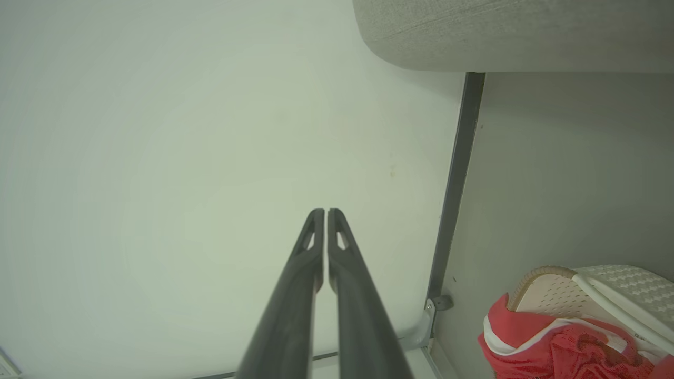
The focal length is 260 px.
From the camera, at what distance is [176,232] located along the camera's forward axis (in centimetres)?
59.6

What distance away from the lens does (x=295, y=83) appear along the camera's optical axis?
499 millimetres

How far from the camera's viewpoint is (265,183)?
0.585 m

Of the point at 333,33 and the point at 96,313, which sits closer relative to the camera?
the point at 333,33

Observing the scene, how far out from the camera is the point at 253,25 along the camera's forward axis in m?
0.439

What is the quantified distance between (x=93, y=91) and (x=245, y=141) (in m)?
0.268

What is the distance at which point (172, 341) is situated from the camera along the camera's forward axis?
751mm

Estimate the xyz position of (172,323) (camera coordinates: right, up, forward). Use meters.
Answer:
(-0.470, -0.325, 0.719)

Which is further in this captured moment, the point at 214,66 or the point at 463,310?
the point at 463,310

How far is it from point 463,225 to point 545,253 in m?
0.248

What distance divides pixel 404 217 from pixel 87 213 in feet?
2.429

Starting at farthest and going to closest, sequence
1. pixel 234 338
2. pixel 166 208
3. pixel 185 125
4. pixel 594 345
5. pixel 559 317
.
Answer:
pixel 234 338 → pixel 166 208 → pixel 185 125 → pixel 559 317 → pixel 594 345

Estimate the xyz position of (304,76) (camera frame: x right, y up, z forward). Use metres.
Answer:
(-0.064, 0.258, 0.496)

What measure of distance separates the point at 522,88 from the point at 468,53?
0.352 metres

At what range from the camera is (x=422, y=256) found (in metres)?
0.801

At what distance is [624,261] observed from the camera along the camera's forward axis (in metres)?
0.364

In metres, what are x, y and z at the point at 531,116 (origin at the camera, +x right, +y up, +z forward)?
(0.372, 0.180, 0.483)

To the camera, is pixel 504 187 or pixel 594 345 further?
pixel 504 187

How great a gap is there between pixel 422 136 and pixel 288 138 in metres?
0.311

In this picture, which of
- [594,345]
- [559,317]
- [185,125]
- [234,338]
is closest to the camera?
[594,345]

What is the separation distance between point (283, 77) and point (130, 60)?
26.2 cm

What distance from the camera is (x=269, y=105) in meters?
0.509

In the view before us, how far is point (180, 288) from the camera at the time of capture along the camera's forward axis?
66.9 cm
